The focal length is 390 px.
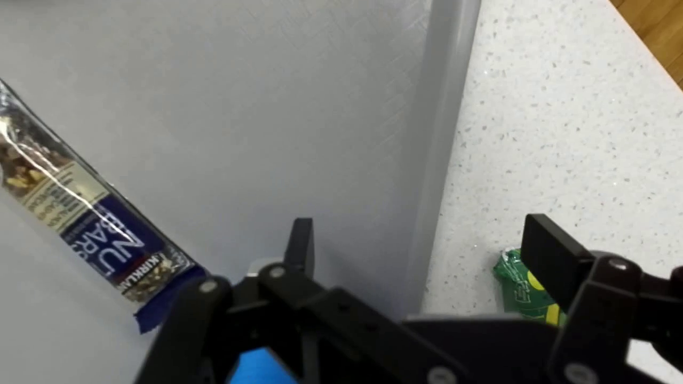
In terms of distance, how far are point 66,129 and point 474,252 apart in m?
0.243

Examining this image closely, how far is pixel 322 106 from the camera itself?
21.3cm

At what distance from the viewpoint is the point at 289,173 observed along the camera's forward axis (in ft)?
0.725

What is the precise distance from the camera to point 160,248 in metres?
0.215

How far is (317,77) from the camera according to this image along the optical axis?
0.685 ft

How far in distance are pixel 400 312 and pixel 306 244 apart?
121 millimetres

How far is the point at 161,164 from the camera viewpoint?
0.707ft

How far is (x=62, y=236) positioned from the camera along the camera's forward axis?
0.203m

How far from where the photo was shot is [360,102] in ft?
0.700

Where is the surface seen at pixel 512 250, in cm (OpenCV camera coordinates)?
(10.2, 3.8, 23.6)

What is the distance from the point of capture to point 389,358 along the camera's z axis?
0.074 metres

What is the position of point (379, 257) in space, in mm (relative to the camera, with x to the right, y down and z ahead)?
(21, 42, 237)

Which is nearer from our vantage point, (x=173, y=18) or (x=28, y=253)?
(x=173, y=18)

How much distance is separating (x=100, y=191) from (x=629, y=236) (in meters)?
0.315

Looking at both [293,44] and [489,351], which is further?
[293,44]

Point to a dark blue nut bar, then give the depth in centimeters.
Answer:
(114, 235), 20.5 centimeters

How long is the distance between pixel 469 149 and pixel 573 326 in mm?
157

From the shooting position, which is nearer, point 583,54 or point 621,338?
point 621,338
